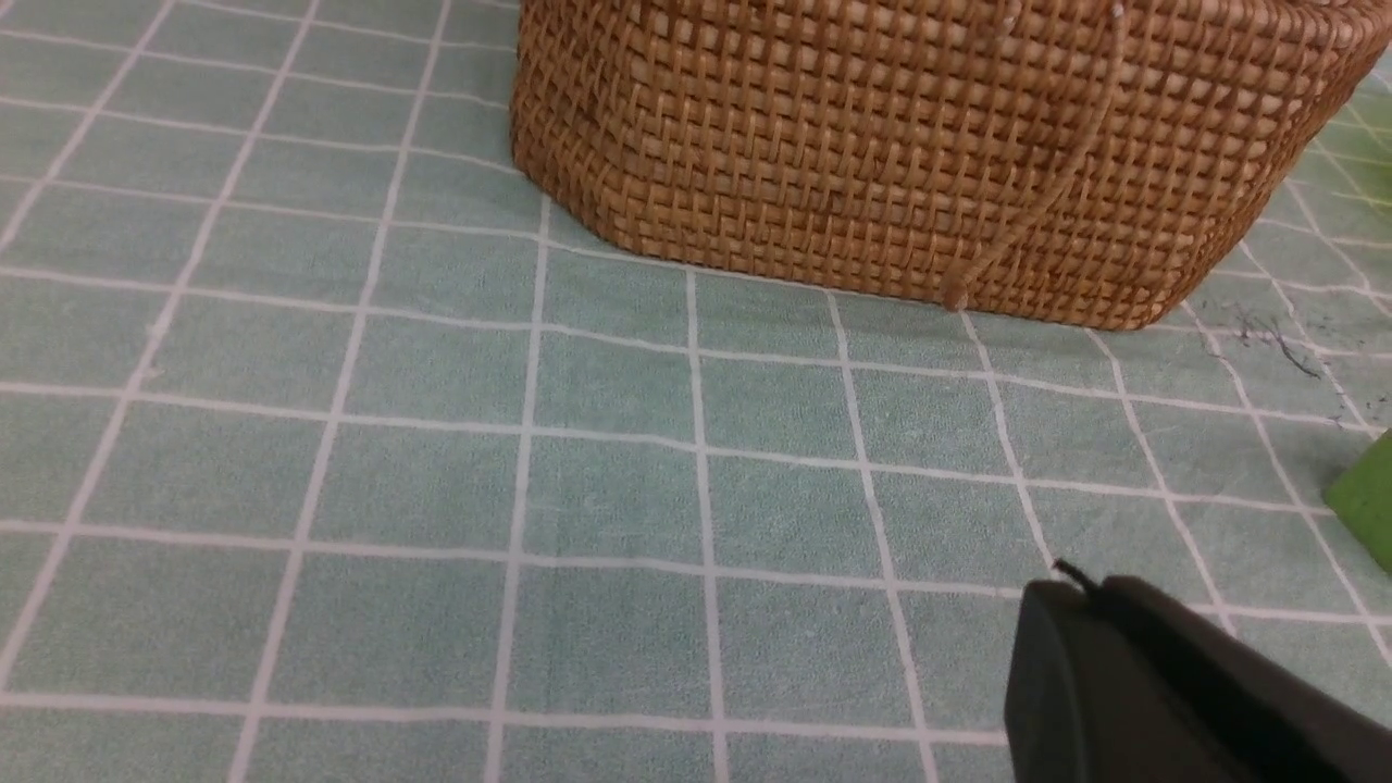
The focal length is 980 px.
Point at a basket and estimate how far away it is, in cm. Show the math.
Pixel: (871, 140)
Opposite edges: (516, 165), (1293, 165)
Apparent size = 1293 - 516 = 777 px
Physical size ≈ 25.2 cm
Distance from the camera = focal length * physical size / apparent size = 980 * 25.2 / 777 = 31.8 cm
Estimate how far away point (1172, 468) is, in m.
0.30
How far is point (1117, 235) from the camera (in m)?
0.31
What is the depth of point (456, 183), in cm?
32.5
